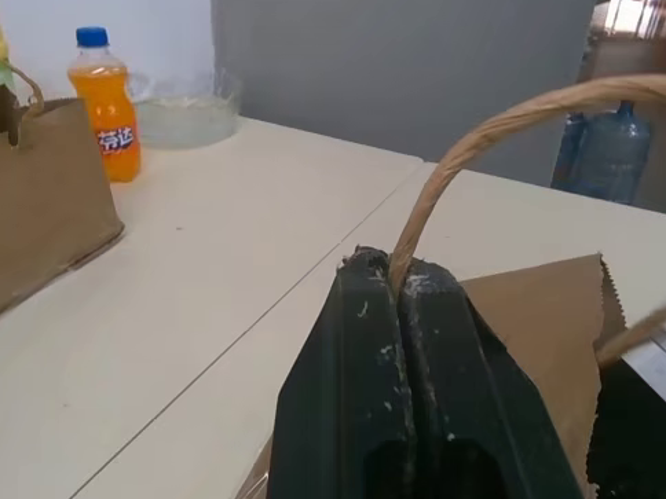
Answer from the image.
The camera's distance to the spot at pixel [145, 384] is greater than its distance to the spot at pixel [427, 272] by 26.8 centimetres.
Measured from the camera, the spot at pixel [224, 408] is 33.5 centimetres away.
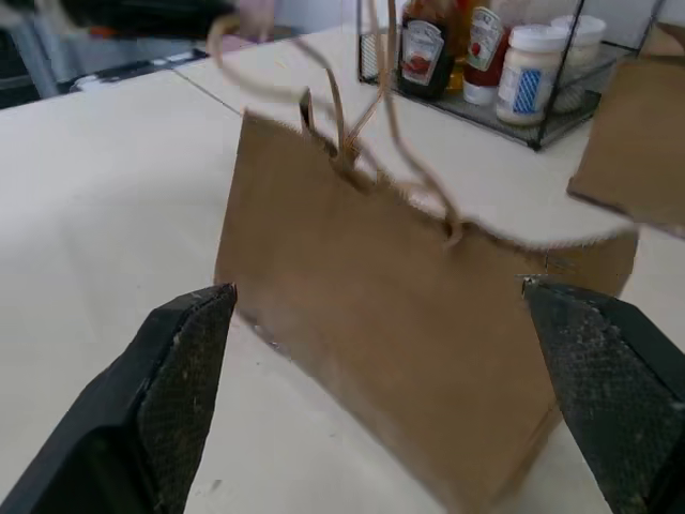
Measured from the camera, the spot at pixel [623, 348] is 6.8 centimetres away.
